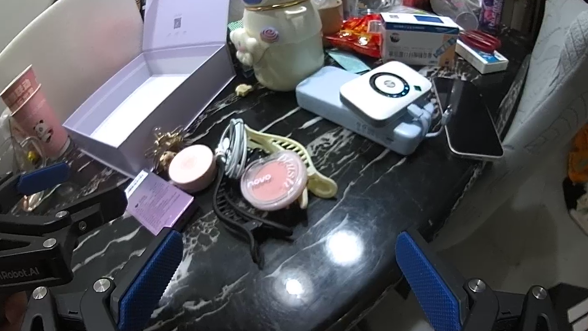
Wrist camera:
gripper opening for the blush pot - 5.6 cm
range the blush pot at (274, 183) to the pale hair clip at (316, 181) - 3.7 cm
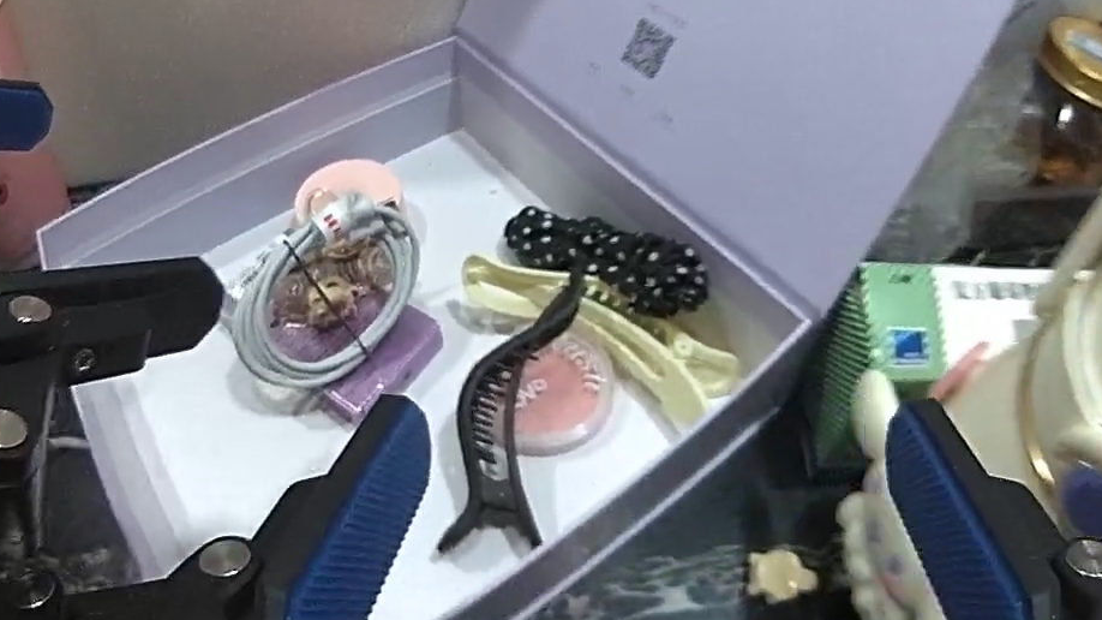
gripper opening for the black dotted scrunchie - 2.9 cm
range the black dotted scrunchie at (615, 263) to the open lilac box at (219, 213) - 18.4 cm
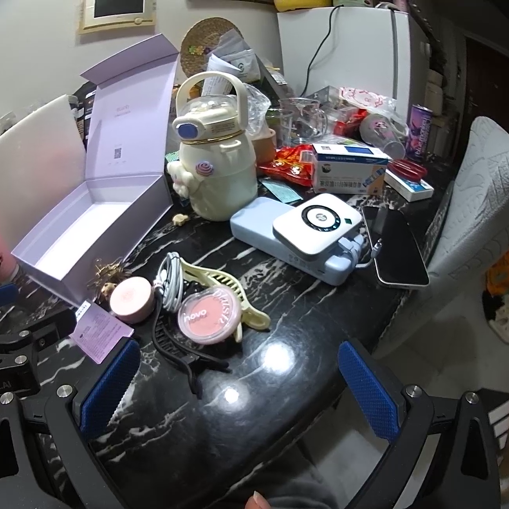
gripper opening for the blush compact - 5.6 cm
